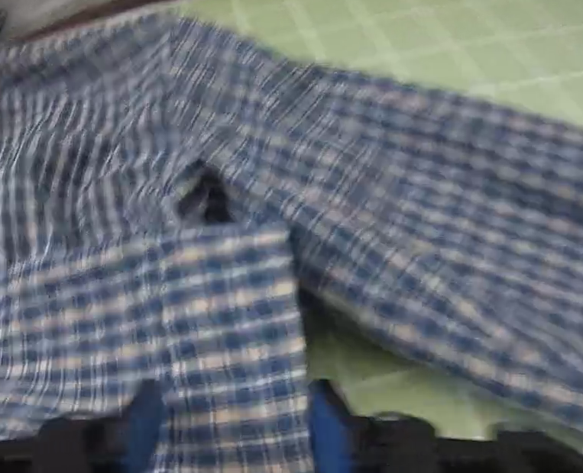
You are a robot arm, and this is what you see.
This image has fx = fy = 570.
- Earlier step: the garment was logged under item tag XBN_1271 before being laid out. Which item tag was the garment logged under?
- XBN_1271
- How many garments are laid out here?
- There is one garment.
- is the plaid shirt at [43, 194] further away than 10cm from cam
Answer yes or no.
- yes
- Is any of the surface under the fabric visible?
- Yes, parts of it can be seen around the fabric.
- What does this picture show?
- A blue, white and beige checked garment lies spread on a light green surface with pale lines, with blurry dark and blue gripper parts at the bottom edge.
